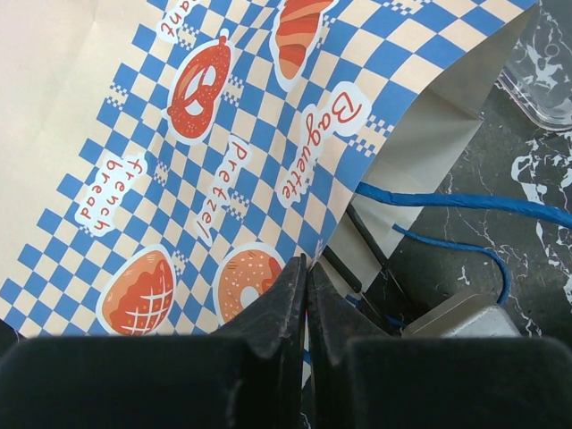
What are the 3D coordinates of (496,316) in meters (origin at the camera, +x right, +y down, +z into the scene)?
(0.084, 0.041, 0.148)

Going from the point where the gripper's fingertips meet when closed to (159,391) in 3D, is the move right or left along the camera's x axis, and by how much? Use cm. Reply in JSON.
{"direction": "left", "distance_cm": 1.8}

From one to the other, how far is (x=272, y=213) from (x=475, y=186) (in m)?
0.219

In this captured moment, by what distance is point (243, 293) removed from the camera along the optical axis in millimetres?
163

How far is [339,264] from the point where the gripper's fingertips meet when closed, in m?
0.183

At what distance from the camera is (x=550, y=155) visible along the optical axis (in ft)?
0.953

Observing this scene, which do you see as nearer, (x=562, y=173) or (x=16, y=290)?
(x=16, y=290)

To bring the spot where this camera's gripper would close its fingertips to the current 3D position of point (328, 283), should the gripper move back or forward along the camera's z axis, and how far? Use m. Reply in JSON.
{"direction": "back", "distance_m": 0.039}

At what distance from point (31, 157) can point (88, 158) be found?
0.033 metres

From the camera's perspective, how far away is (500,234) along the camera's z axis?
30.0 centimetres

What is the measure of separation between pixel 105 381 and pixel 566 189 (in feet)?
1.145

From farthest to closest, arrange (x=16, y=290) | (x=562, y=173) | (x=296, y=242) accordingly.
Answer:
(x=562, y=173) → (x=16, y=290) → (x=296, y=242)

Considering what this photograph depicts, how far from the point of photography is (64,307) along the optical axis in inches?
9.55

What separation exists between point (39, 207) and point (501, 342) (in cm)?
27.7

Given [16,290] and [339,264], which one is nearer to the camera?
[16,290]

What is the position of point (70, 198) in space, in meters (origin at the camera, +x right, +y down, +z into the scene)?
(-0.135, -0.010, 0.250)

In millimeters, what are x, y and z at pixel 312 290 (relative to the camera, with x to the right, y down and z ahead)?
(8, 21, 108)

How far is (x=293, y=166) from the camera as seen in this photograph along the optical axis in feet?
0.477

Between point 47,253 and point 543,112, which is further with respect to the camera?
point 543,112

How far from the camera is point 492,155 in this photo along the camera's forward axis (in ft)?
0.988

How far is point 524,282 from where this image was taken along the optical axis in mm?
295

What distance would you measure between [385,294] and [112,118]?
0.243 m

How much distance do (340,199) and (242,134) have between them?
0.071 m

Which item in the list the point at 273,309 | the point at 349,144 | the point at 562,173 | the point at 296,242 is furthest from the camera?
the point at 562,173

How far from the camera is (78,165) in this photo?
25.1cm

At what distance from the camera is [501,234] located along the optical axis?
299 millimetres

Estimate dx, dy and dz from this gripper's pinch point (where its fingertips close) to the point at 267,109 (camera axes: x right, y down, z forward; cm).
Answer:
(-1.5, -6.4, 1.4)
